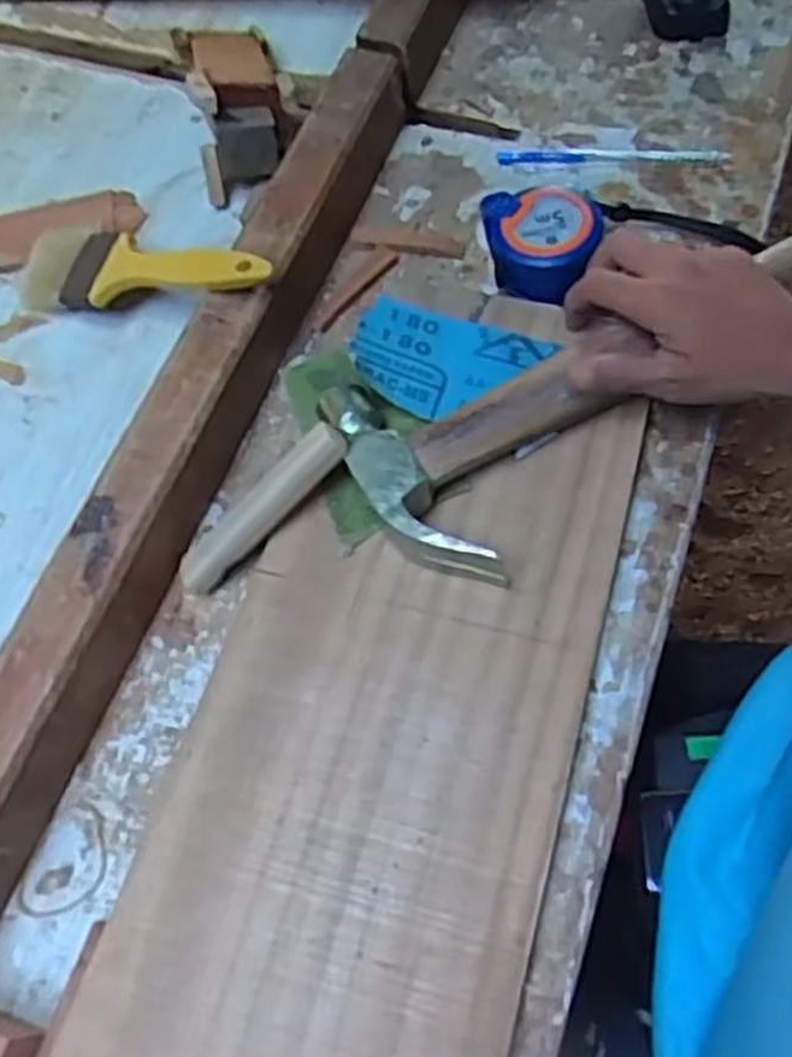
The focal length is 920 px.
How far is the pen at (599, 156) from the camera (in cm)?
56.6
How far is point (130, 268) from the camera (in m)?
0.480
